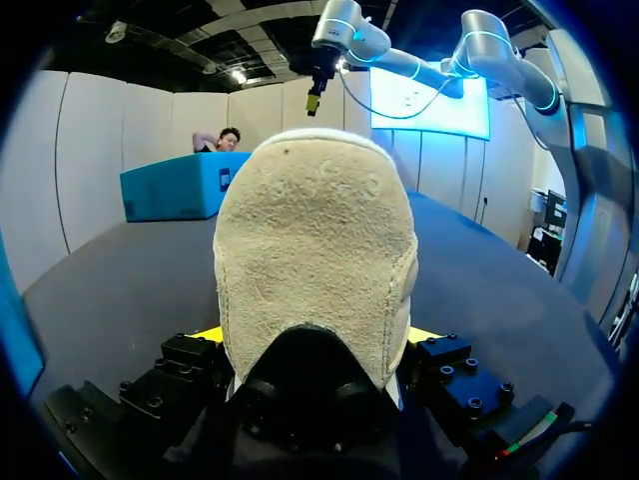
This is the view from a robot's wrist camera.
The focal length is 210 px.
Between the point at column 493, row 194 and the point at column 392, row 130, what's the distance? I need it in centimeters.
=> approx 139.3 cm
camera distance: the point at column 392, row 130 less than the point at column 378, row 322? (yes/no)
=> No
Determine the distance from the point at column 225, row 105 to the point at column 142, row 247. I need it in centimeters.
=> About 287.2 cm, straight-line.
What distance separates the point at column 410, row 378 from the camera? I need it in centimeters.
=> I'd say 6.6 cm.
